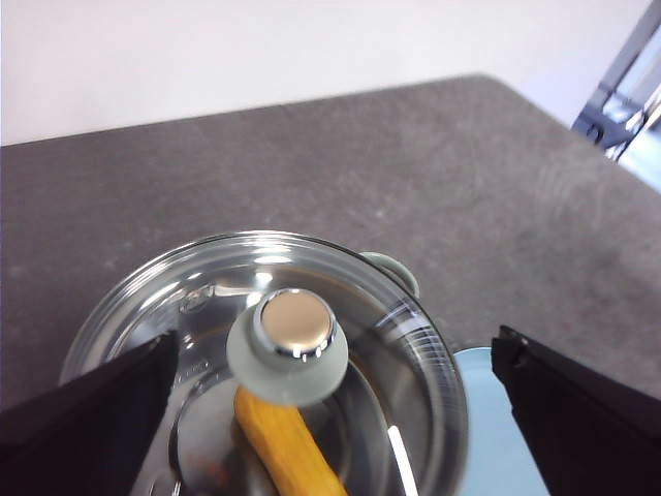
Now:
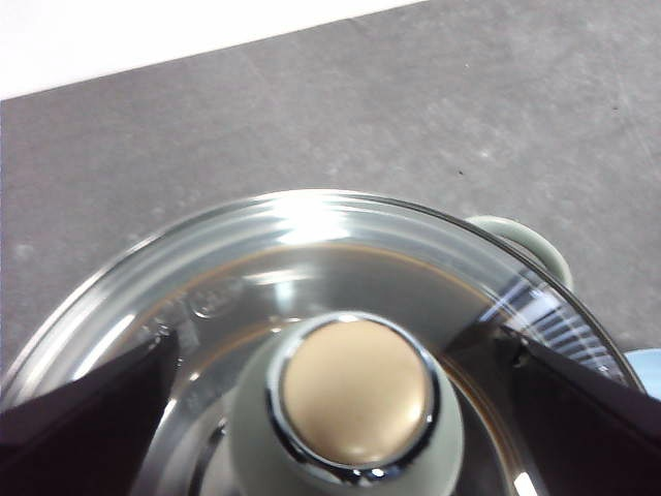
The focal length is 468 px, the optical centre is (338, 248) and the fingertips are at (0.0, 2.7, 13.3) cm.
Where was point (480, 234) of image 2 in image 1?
[368, 262]
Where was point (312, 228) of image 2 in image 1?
[263, 255]
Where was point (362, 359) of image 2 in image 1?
[299, 309]
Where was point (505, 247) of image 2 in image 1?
[382, 271]
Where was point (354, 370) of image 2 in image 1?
[295, 313]
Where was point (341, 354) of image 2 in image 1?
[289, 306]
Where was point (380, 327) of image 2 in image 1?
[309, 295]
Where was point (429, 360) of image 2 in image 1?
[331, 314]
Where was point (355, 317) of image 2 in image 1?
[298, 290]
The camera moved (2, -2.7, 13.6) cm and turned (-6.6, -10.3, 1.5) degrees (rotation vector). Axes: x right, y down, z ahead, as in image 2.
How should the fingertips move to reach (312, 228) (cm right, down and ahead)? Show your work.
Same point in image 1: (263, 255)
Lens distortion: small
Without the rotation = (263, 255) rotated by (6.6, 10.3, -1.5) degrees = (347, 202)
Disparity in x = 347 − 312 = 35 px
Pixels from centre = 347 − 338 = 9 px
Depth = (focal length × move right − pixels from centre × move ahead) ÷ disparity = (468 × 2 − 9 × 13.6) ÷ 35 = (936 − 122.4) ÷ 35 = 813.6 ÷ 35 = 23.2 cm
Right of the camera = (x − centre x) × depth ÷ focal length = (312 − 338) × 23.2 ÷ 468 = -1.3 cm
Down from the camera = (y − centre y) × depth ÷ focal length = (228 − 248) × 23.2 ÷ 468 = -1.0 cm
From the fingertips = (right, down, depth) − fingertips = (-1.3, -1.0, 23.2) − (0.0, 2.7, 13.3) = (-1.3, -3.7, 9.9) cm
Between the fingers? no
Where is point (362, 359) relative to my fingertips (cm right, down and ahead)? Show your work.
Same point in image 1: (299, 309)
Lens distortion: small
Without the rotation = (299, 309) rotated by (6.6, 10.3, -1.5) degrees = (384, 255)
Disparity in y = 255 − 359 = -104 px
Pixels from centre = 255 − 248 = 7 px
Depth = (focal length × move down − pixels from centre × move ahead) ÷ disparity = (468 × (-2.7) − 7 × 13.6) ÷ (-104) = (-1263.6 − 95.2) ÷ (-104) = -1358.8 ÷ (-104) = 13.1 cm
Right of the camera = (x − centre x) × depth ÷ focal length = (362 − 338) × 13.1 ÷ 468 = 0.7 cm
Down from the camera = (y − centre y) × depth ÷ focal length = (359 − 248) × 13.1 ÷ 468 = 3.1 cm
From the fingertips = (right, down, depth) − fingertips = (0.7, 3.1, 13.1) − (0.0, 2.7, 13.3) = (0.7, 0.4, -0.2) cm
Between the fingers? yes
